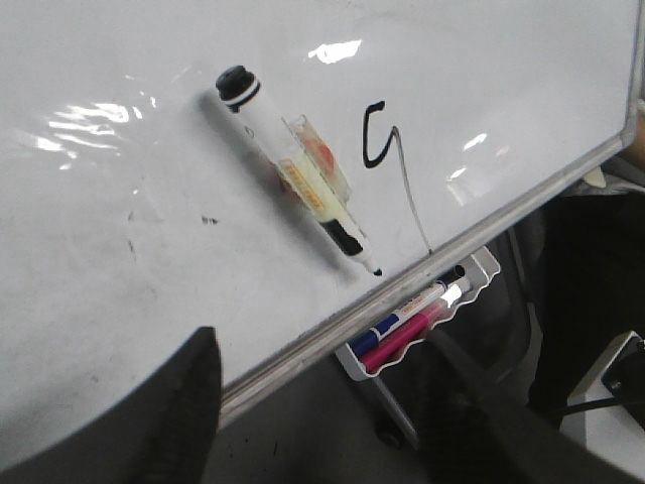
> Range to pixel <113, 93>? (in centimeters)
16.7cm
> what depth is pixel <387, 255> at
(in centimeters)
29.7cm
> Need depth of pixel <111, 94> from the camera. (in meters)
0.167m
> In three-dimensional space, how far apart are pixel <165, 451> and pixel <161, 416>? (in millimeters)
5mm
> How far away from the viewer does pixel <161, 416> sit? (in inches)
2.9in
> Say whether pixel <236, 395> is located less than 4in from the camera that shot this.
no
